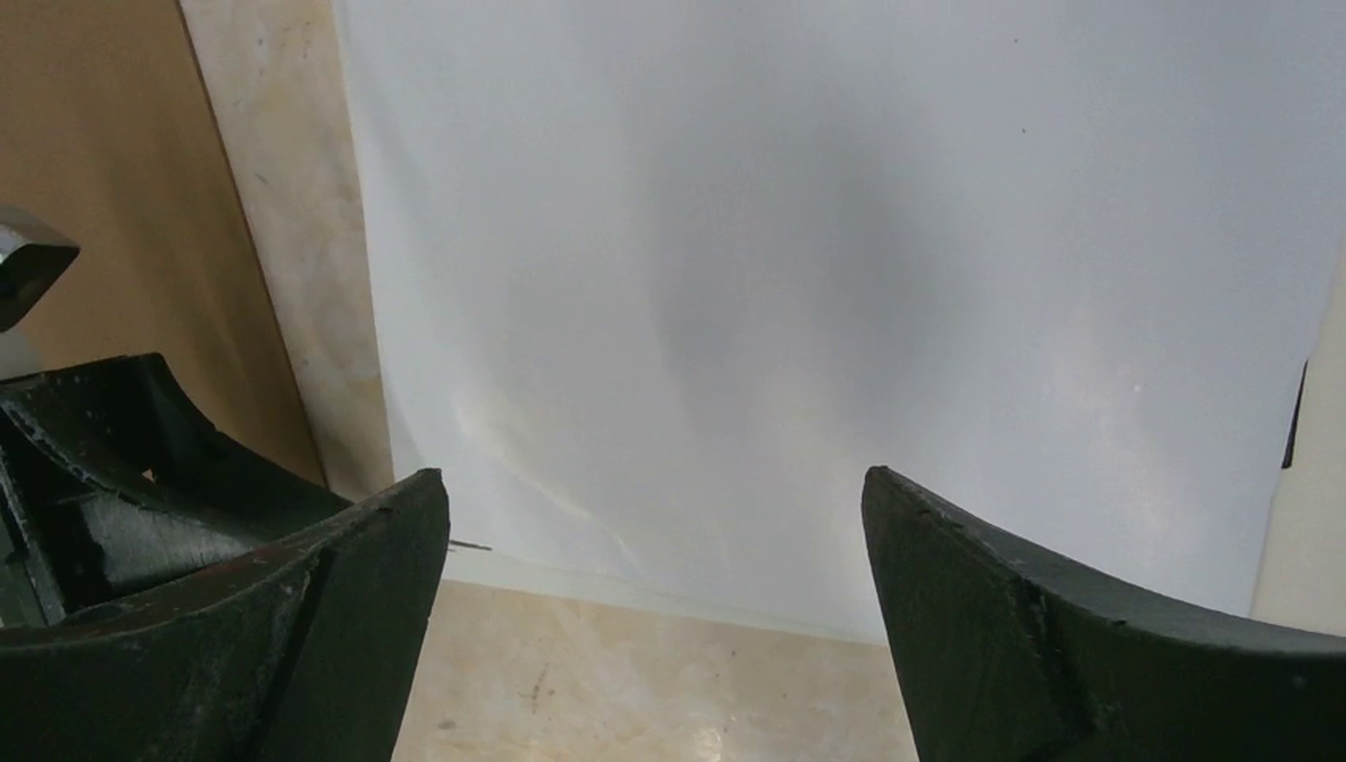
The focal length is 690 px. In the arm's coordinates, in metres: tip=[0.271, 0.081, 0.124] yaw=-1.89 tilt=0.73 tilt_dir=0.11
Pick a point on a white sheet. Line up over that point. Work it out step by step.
White sheet: at (792, 242)
Going straight down, the gripper lands at: (768, 381)
Error right in the image ≈ 0.008 m
Error up in the image ≈ 0.050 m
Image right, in the arm's axes = (cos(yaw), sin(yaw)) = (cos(-1.89), sin(-1.89)) = (-0.314, -0.949)
Image up, in the arm's axes = (-sin(yaw), cos(yaw)) = (0.949, -0.314)
Move = error right × image right + error up × image up = 0.008 × (-0.314, -0.949) + 0.050 × (0.949, -0.314) = (0.045, -0.023) m
Target = tip + move = (0.271, 0.081) + (0.045, -0.023) = (0.316, 0.058) m
Distance to move = √(0.045² + (-0.023)²) = 0.051 m
Lined up before moving (within 0.02 m)? 0.051 ≥ 0.02, so no
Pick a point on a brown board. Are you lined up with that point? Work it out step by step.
Brown board: at (115, 165)
Going straight down, the gripper lands at: (768, 381)
Error right in the image ≈ -0.325 m
Error up in the image ≈ 0.084 m
Image right, in the arm's axes = (cos(yaw), sin(yaw)) = (cos(-1.89), sin(-1.89)) = (-0.314, -0.949)
Image up, in the arm's axes = (-sin(yaw), cos(yaw)) = (0.949, -0.314)
Move = error right × image right + error up × image up = -0.325 × (-0.314, -0.949) + 0.084 × (0.949, -0.314) = (0.182, 0.282) m
Target = tip + move = (0.271, 0.081) + (0.182, 0.282) = (0.453, 0.363) m
Distance to move = √(0.182² + 0.282²) = 0.336 m
Lined up (within 0.02 m)? 0.336 ≥ 0.02, so no
